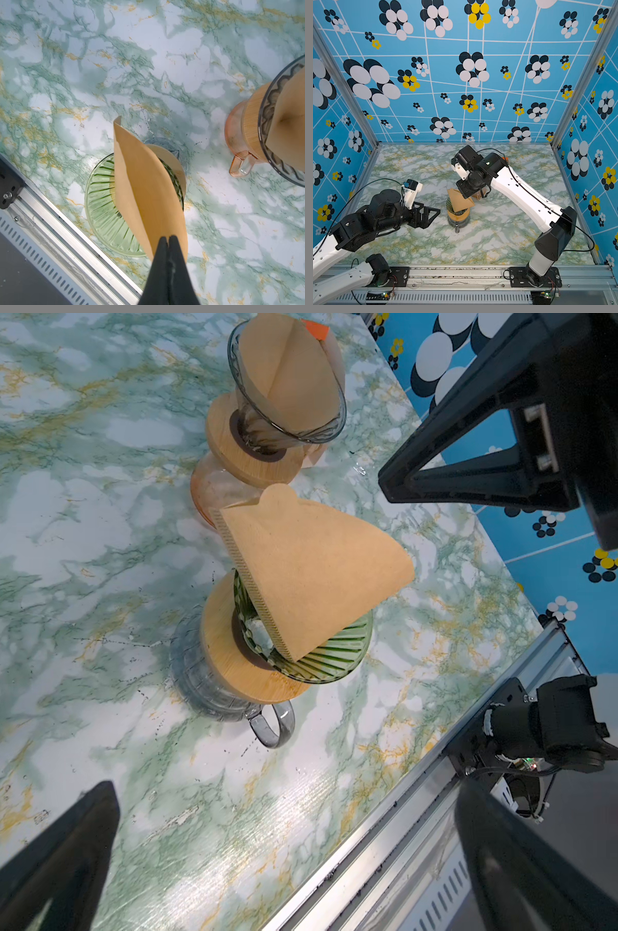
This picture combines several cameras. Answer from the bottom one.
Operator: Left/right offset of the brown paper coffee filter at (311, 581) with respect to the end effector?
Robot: right 1.5 cm
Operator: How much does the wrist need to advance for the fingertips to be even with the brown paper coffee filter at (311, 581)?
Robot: 10.2 cm
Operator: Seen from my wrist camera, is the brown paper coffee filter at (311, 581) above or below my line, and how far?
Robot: up 1.6 cm
